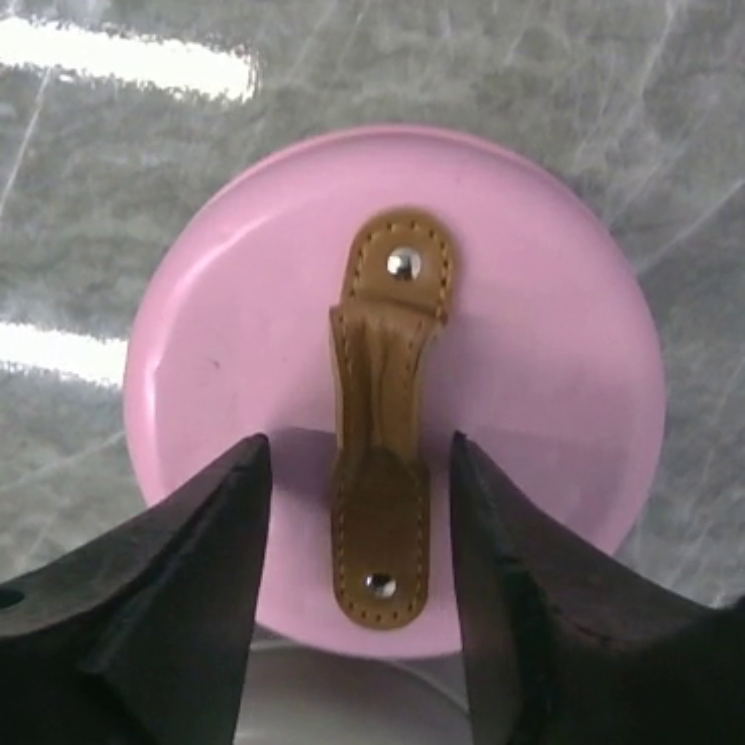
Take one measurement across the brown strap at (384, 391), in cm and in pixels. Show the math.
Physical size ≈ 8.1 cm
Endpoints: (363, 625), (402, 211)
Size in the image = sqrt((402 - 363)^2 + (625 - 211)^2) = 416 px
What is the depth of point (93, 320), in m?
0.319
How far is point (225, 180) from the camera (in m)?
0.301
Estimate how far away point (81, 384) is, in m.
0.326
